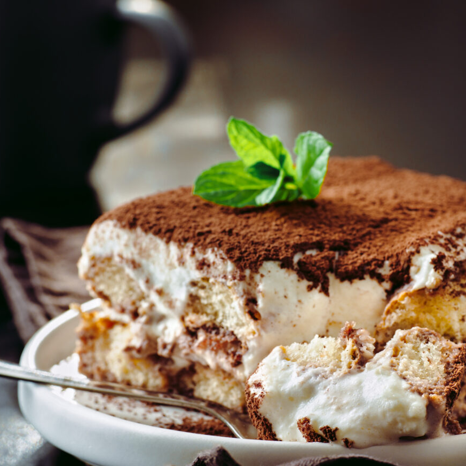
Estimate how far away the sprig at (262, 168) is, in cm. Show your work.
Opposite edges: (195, 180), (324, 179)
True span ≈ 3.3 cm
Span in the image = sqrt((324 - 195)^2 + (180 - 179)^2) = 129 px
Focal length ≈ 2210 px
Depth = focal length * true span / span in the image = 2210 * 3.3 / 129 = 56.5 cm
